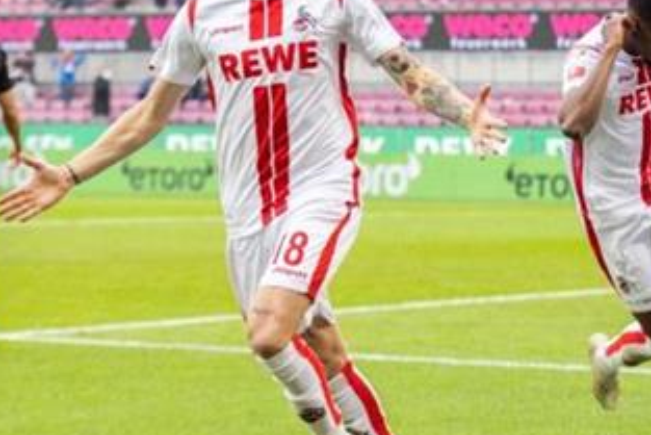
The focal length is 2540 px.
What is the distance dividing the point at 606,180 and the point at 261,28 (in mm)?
2182

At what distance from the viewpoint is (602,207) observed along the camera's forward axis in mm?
9910

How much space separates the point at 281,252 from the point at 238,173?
13.7 inches

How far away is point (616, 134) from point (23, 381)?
5.31 metres

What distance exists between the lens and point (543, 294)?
19918 millimetres

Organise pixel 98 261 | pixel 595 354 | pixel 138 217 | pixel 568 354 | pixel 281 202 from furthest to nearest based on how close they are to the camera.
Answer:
pixel 138 217 > pixel 98 261 > pixel 568 354 > pixel 595 354 > pixel 281 202

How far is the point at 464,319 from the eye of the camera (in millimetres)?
17806

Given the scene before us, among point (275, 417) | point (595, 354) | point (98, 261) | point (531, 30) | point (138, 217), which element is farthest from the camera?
point (531, 30)

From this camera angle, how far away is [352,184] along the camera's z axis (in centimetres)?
835

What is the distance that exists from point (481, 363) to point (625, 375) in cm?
100

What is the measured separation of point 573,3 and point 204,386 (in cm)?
2931

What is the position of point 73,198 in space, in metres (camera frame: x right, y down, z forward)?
(-3.54, -0.26, 35.61)

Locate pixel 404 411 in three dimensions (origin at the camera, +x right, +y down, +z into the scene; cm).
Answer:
(40, 97, 1272)

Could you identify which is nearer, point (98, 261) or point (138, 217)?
point (98, 261)

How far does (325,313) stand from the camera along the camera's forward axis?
8.66m

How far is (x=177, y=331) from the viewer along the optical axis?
1722 cm

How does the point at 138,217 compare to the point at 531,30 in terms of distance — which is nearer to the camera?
the point at 138,217

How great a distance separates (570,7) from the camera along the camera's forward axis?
133ft

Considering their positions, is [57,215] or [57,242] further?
[57,215]

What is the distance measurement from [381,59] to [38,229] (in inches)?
838

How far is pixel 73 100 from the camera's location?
4305 cm

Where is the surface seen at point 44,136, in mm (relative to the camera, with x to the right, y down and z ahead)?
(-4446, -1284, 40106)

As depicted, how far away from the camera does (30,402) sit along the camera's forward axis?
43.4ft
